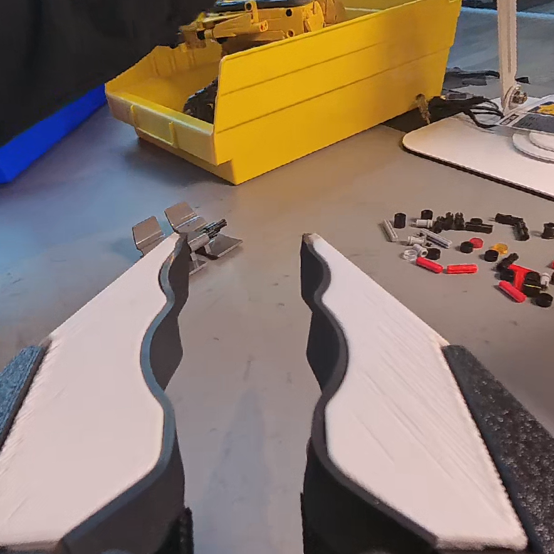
The real-world distance between the point at (289, 427) and the point at (207, 129) is approximately 25 cm.
In this photo, of the point at (207, 129) and the point at (536, 80), the more distant one is the point at (536, 80).
The depth of the point at (289, 427) is 22 cm.
In camera coordinates, the point at (28, 354) has a depth of 9 cm.
